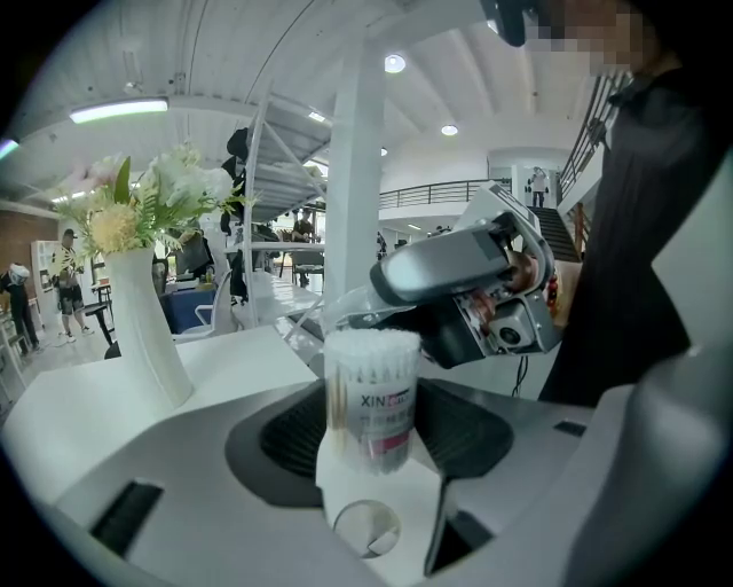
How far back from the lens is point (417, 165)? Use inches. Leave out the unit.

207.9

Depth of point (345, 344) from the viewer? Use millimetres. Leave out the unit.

76

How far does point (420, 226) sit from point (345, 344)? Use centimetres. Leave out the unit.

711.2

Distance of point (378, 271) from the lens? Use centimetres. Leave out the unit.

7.6

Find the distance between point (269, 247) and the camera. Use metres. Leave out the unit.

0.824

